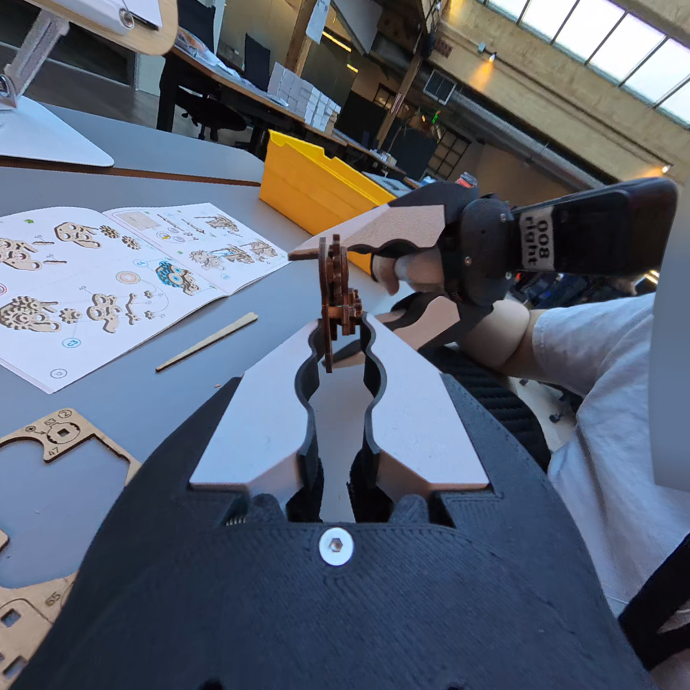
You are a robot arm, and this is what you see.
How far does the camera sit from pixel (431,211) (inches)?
Its depth is about 7.1 inches.
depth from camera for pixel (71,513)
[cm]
Its depth is about 12.1 centimeters.
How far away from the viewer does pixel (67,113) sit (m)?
Pixel (67,113) sits about 0.389 meters away.
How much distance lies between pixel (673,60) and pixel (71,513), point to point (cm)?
Approximately 743.2 centimeters.
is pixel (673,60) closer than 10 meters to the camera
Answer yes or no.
yes
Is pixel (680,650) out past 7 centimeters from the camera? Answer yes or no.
yes
